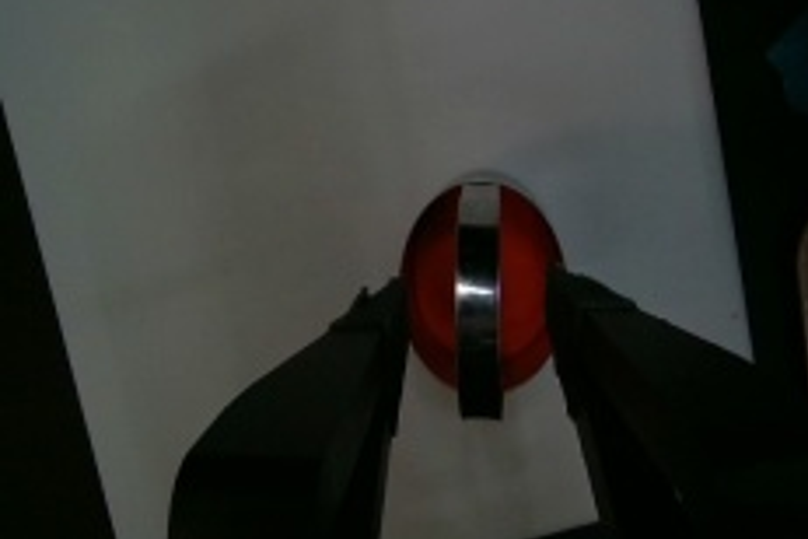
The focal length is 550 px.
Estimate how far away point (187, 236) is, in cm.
20.0
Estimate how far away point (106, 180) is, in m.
0.20
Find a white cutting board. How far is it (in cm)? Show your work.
Position in the image: (250, 33)
Opposite edges: (36, 213), (709, 102)
Apparent size = √((709 − 36)² + (213 − 102)²) = 682 px
Real size ≈ 24.4 cm
Distance = focal length × real size ÷ apparent size = 550 × 24.4 ÷ 682 = 19.7 cm
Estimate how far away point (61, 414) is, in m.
0.23
